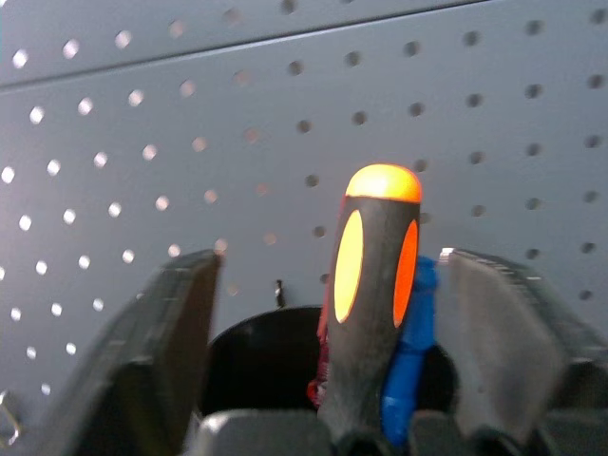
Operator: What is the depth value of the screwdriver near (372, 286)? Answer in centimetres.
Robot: 11.0cm
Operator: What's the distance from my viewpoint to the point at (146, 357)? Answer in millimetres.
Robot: 61mm
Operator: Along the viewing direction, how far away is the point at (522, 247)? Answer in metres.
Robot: 0.194m
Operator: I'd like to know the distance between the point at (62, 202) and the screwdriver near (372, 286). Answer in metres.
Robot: 0.187m
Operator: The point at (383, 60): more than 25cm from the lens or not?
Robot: no
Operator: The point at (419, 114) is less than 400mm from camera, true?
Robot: yes
